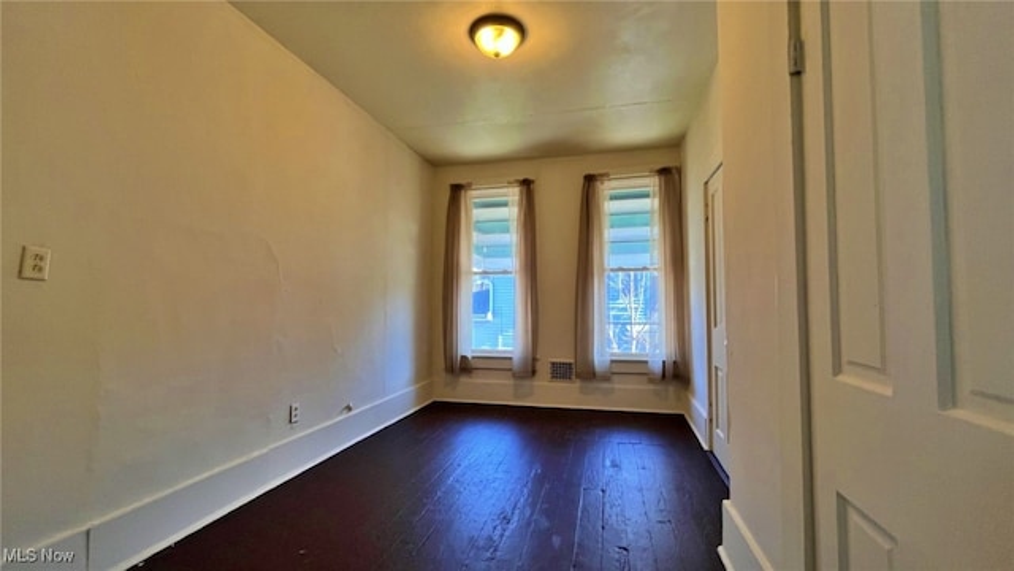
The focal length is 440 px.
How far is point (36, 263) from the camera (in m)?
1.584
